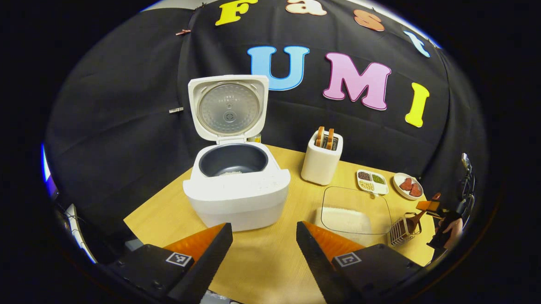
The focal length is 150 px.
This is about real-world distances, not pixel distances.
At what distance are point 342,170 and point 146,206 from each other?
0.82 metres

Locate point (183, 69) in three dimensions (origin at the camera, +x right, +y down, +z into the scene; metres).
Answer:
(-0.548, -0.618, 0.686)

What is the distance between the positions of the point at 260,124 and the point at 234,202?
12.82 inches

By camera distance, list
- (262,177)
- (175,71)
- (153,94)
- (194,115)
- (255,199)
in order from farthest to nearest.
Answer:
1. (175,71)
2. (153,94)
3. (194,115)
4. (262,177)
5. (255,199)

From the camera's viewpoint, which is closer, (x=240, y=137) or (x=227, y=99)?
(x=227, y=99)

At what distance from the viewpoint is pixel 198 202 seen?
0.23 meters

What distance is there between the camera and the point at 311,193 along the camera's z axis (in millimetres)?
497

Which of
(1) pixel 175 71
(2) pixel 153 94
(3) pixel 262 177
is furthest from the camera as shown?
(1) pixel 175 71

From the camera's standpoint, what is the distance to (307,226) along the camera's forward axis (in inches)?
4.95

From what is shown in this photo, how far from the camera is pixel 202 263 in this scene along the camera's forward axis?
62 mm

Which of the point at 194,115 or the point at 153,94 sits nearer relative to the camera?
the point at 194,115

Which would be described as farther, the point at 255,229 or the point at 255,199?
the point at 255,229

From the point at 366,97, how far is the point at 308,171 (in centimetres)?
51.0

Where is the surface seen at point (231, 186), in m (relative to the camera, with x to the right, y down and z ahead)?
(-0.071, 0.072, 0.257)

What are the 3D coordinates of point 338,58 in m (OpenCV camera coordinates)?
(0.334, -0.511, 0.520)

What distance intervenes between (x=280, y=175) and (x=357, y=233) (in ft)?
1.09

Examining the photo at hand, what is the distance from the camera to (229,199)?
0.24 meters

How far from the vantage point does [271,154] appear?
17.25 inches

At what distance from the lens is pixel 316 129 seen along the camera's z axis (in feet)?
2.41

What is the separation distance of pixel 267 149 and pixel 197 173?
226 mm

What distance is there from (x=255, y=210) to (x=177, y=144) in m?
0.87

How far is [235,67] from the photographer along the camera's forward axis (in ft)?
2.27

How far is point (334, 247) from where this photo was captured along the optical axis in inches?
3.27
